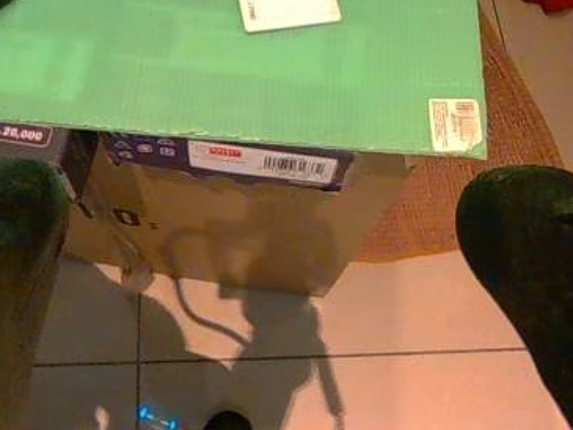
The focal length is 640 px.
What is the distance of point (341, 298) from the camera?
0.825m

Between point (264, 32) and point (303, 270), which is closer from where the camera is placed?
point (264, 32)

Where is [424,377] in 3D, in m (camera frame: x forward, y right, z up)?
(0.804, 0.161, -0.191)

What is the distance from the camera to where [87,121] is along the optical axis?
0.972ft

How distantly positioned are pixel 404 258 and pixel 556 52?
1.289ft

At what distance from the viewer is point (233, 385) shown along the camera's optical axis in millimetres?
784

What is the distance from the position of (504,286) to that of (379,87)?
0.764 feet

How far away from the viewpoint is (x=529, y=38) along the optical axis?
950 mm

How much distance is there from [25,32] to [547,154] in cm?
75.7

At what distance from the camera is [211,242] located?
62.8cm

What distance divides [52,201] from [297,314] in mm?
735

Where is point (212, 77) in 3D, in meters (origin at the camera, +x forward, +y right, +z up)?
(0.310, -0.037, 0.068)

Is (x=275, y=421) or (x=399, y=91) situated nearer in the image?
(x=399, y=91)

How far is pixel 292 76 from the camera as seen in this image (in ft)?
1.031

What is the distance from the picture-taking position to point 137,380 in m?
0.776

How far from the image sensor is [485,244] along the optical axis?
99 mm

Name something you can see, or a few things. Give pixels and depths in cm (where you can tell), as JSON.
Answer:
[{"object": "tiled floor", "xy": [349, 405], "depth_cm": 78.7}, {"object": "cardboard box", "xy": [206, 178]}]

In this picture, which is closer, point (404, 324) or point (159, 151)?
point (159, 151)
